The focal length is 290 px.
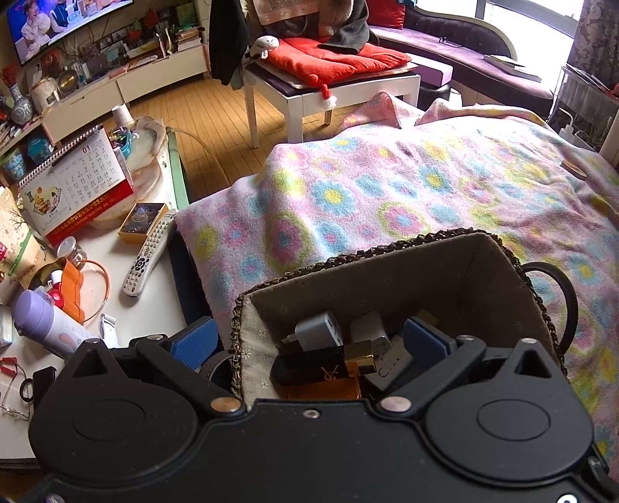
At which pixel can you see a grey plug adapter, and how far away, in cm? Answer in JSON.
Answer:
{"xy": [319, 331], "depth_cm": 22.7}

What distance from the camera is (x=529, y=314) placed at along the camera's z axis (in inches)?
7.09

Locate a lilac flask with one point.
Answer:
(47, 325)

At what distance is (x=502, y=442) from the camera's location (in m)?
0.04

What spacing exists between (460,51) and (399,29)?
46.6 centimetres

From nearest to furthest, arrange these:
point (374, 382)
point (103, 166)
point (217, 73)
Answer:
1. point (374, 382)
2. point (103, 166)
3. point (217, 73)

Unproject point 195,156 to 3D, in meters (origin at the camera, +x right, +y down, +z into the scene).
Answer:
(-0.524, -0.437, 1.175)

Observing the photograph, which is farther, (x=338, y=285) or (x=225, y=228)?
(x=225, y=228)

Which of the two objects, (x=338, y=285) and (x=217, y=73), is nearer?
(x=338, y=285)

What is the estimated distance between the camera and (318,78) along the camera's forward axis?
59.0cm

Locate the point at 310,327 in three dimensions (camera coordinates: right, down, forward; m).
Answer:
(-0.001, 0.060, 0.229)

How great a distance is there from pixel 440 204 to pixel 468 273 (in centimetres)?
20.2

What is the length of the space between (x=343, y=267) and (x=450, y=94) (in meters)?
1.14

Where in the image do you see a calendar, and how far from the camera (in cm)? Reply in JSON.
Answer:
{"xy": [77, 178], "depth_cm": 44.3}

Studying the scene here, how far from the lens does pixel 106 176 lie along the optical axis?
48.3 centimetres

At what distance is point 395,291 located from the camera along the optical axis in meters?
0.25

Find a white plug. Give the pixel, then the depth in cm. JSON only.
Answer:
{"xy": [368, 325], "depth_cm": 25.4}

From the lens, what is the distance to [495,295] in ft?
0.71

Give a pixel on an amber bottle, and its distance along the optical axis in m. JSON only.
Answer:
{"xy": [321, 389], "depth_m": 0.218}

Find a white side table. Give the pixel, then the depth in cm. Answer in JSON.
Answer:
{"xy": [128, 310], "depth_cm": 41.6}

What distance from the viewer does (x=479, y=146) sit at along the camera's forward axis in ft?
1.67

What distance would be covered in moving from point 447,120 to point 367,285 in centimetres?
54.3

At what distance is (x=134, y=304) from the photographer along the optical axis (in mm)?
423
